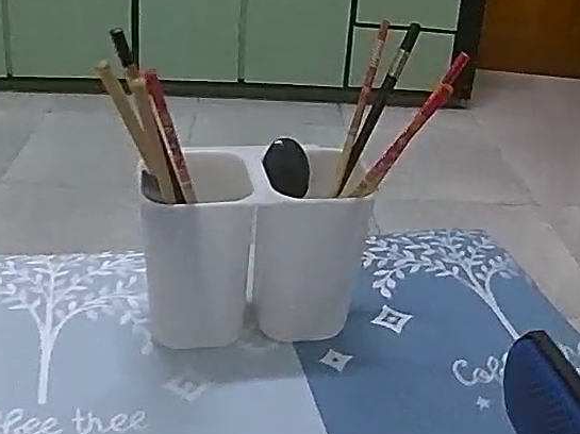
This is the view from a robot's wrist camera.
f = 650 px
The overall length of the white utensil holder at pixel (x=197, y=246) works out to 0.136 metres.
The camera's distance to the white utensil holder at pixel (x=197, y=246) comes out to 0.392 metres.
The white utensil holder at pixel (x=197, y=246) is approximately 0.065 metres in width.
